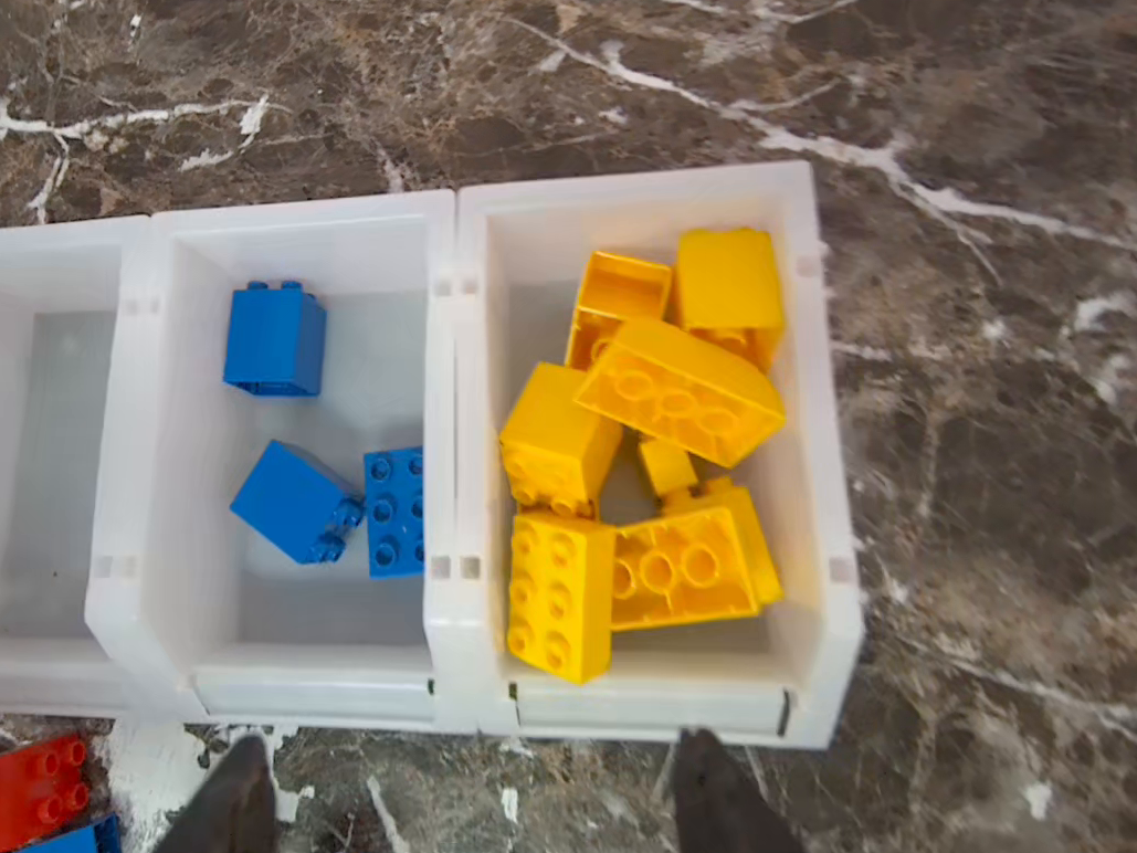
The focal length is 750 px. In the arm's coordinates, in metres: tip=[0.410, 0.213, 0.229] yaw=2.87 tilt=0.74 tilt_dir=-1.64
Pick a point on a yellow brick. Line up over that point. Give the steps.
Yellow brick: at (559, 640)
Where the gripper would land: (556, 644)
Gap right in the image ~ 0.001 m
Gap up in the image ~ 0.001 m
Image right, in the arm's axes = (cos(yaw), sin(yaw)) = (cos(2.87), sin(2.87)) = (-0.963, 0.268)
Image up, in the arm's axes = (-sin(yaw), cos(yaw)) = (-0.268, -0.963)
Move = gap right * image right + gap up * image up = 0.001 * (-0.963, 0.268) + 0.001 * (-0.268, -0.963) = (-0.001, -0.001) m
New position = tip + move = (0.410, 0.213) + (-0.001, -0.001) = (0.409, 0.212) m
Distance to move = sqrt((-0.001)**2 + (-0.001)**2) = 0.001 m
Already lined up (within 0.02 m)? 0.001 < 0.02, so yes
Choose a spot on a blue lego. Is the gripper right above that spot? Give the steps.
Blue lego: at (280, 323)
Where the gripper would land: (556, 644)
Gap right in the image ~ -0.116 m
Gap up in the image ~ 0.115 m
Image right, in the arm's axes = (cos(yaw), sin(yaw)) = (cos(2.87), sin(2.87)) = (-0.963, 0.268)
Image up, in the arm's axes = (-sin(yaw), cos(yaw)) = (-0.268, -0.963)
Move = gap right * image right + gap up * image up = -0.116 * (-0.963, 0.268) + 0.115 * (-0.268, -0.963) = (0.081, -0.142) m
New position = tip + move = (0.410, 0.213) + (0.081, -0.142) = (0.491, 0.071) m
Distance to move = sqrt(0.081**2 + (-0.142)**2) = 0.163 m
Lined up (within 0.02 m)? 0.163 >= 0.02, so no
